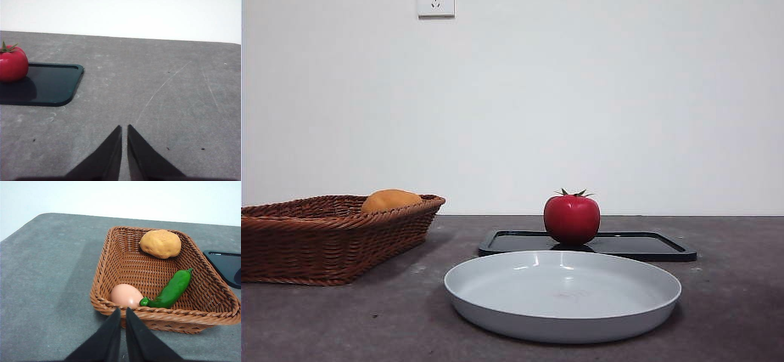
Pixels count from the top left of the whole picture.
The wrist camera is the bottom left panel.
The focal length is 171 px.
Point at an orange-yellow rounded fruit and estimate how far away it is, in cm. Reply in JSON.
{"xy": [161, 243], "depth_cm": 37.1}
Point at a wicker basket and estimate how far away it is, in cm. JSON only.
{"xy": [112, 263], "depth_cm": 32.4}
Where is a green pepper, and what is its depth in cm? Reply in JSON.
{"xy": [171, 289], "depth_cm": 27.5}
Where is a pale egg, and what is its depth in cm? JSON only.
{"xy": [126, 295], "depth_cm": 24.0}
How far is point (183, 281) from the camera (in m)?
0.292
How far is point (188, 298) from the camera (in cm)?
30.1
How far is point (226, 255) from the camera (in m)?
0.479
